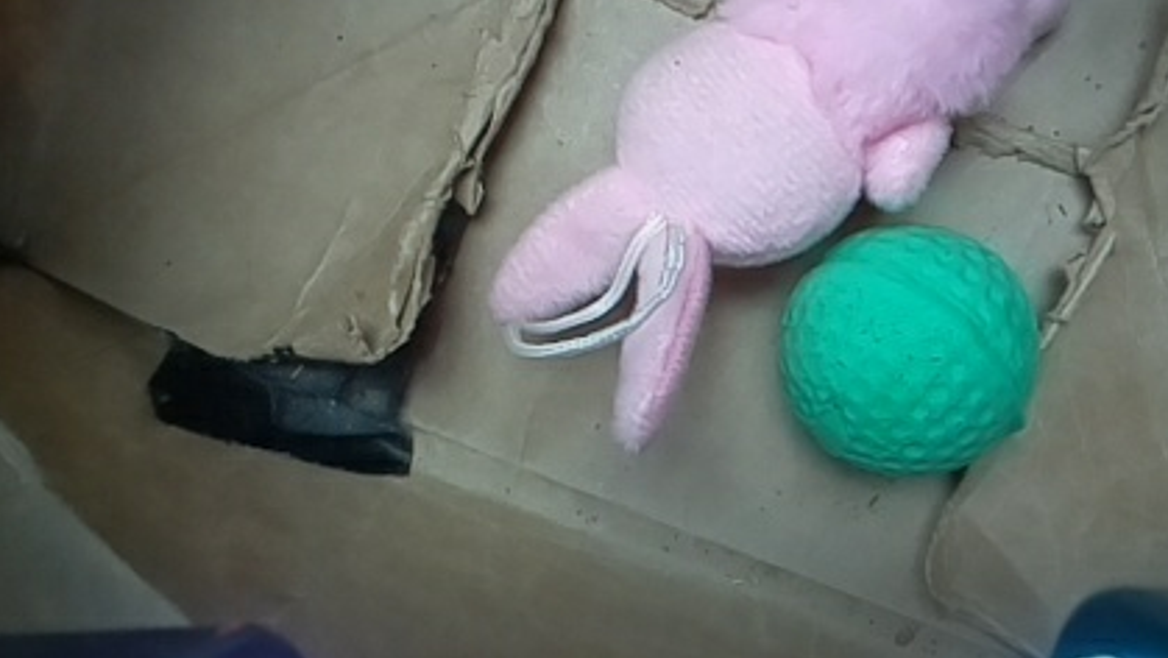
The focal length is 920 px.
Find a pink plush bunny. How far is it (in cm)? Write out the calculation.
Location: (879, 12)
Edge pixels: (670, 44), (850, 207)
Apparent size = √((850 − 670)² + (207 − 44)²) = 243 px
Actual size ≈ 3.5 cm
Distance = focal length × actual size ÷ apparent size = 920 × 3.5 ÷ 243 = 13.3 cm
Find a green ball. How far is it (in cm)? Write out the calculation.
Location: (910, 327)
Edge pixels: (781, 351), (1038, 351)
Apparent size = 1038 − 781 = 257 px
Actual size ≈ 3.8 cm
Distance = focal length × actual size ÷ apparent size = 920 × 3.8 ÷ 257 = 13.6 cm
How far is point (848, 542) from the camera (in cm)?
16.6
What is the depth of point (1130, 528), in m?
0.16
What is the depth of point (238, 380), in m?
0.16
